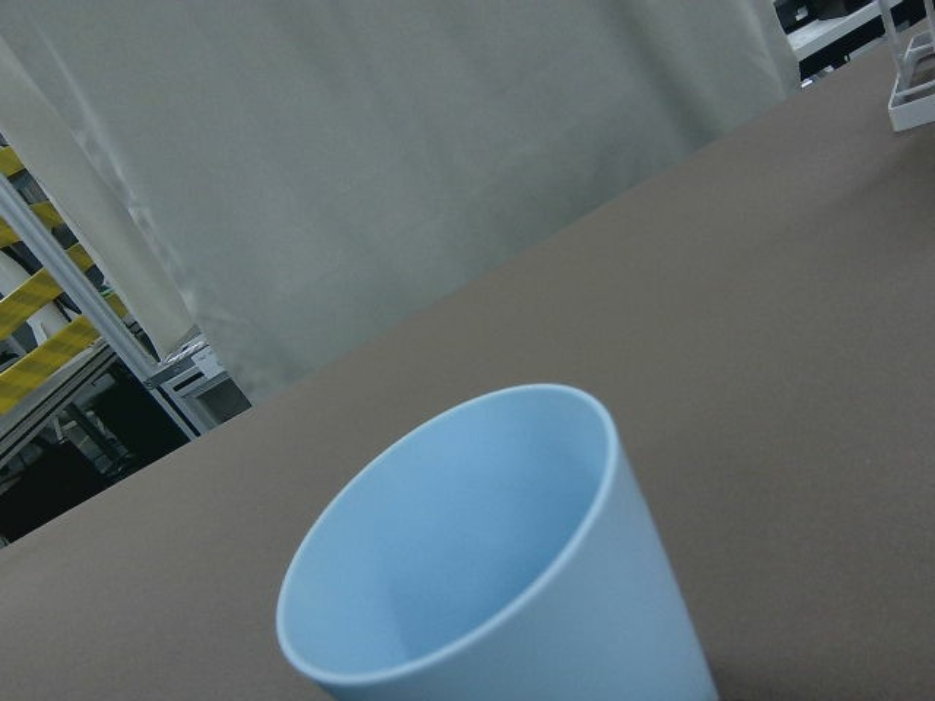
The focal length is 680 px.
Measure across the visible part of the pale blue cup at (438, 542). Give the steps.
Physical size: about 8.2 cm
Edges: (303, 542), (659, 542)
Size in pixels = 659 - 303 = 356 px
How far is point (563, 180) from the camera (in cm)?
110.3
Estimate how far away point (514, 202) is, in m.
1.11
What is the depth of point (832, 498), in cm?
19.4
